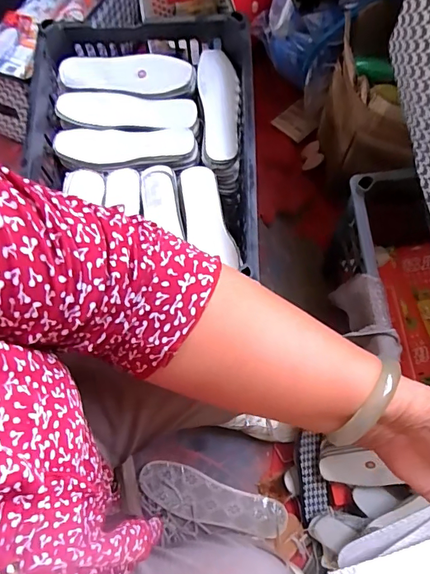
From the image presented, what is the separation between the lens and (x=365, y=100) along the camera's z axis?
0.722 metres

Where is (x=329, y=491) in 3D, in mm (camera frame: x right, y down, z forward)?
(198, 356, 693)

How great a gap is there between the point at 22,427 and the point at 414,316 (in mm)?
693

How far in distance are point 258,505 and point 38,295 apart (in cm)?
62.6

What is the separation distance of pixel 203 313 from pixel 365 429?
0.138 m

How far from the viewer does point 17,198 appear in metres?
0.236

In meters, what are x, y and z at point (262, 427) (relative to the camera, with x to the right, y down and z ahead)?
(0.082, 0.245, 0.711)

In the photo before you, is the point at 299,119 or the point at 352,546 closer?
the point at 352,546

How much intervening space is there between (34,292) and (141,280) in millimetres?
67

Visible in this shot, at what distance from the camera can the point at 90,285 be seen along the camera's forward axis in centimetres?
25.6

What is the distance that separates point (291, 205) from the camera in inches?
36.60

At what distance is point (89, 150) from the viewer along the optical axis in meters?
0.808

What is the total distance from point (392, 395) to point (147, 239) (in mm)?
193

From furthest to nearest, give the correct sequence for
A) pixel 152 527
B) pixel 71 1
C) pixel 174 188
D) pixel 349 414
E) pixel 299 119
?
pixel 71 1, pixel 299 119, pixel 174 188, pixel 152 527, pixel 349 414

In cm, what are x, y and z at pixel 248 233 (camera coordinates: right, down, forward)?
(4.7, -6.8, 61.8)

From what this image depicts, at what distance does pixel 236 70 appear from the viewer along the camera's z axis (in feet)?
2.663

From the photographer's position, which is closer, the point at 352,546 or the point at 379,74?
the point at 352,546

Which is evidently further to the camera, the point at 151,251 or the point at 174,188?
the point at 174,188

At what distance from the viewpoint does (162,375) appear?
0.972 feet

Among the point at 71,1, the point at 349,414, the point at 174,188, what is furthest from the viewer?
the point at 71,1

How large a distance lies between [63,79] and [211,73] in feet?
0.843

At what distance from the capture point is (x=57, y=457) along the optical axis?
0.245 metres

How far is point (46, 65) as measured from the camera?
82.3cm
